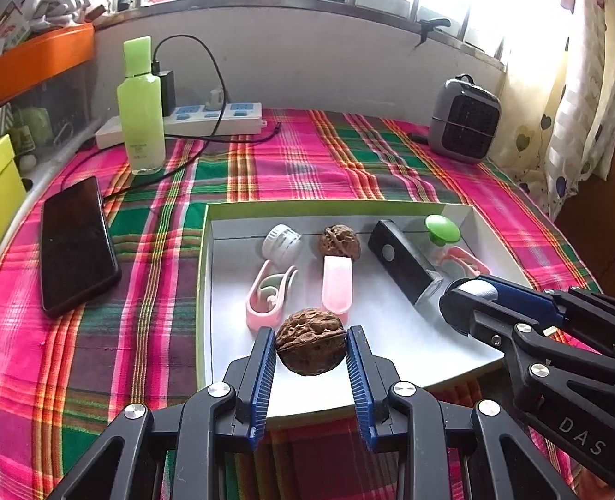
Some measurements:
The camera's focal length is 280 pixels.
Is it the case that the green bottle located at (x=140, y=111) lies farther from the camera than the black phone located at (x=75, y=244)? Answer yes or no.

Yes

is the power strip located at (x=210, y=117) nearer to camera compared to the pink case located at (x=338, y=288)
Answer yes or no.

No

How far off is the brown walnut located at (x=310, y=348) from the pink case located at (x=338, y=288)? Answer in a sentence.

Measured in 3D, the distance from the pink case located at (x=338, y=288) to the brown walnut located at (x=310, y=348) is 6.6 cm.

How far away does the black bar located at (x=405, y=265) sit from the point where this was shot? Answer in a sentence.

The black bar located at (x=405, y=265) appears at a camera distance of 19.6 cm.

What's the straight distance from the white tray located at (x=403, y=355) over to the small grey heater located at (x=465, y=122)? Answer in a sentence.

The distance from the white tray located at (x=403, y=355) to the small grey heater located at (x=465, y=122) is 38.1 cm.

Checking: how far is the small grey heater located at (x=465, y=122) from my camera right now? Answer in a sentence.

The depth at the small grey heater located at (x=465, y=122) is 36.3 cm.

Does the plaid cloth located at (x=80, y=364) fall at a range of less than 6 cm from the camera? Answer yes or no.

No

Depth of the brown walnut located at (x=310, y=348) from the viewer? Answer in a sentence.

As far as I can tell, the brown walnut located at (x=310, y=348) is 10.6 cm from the camera.

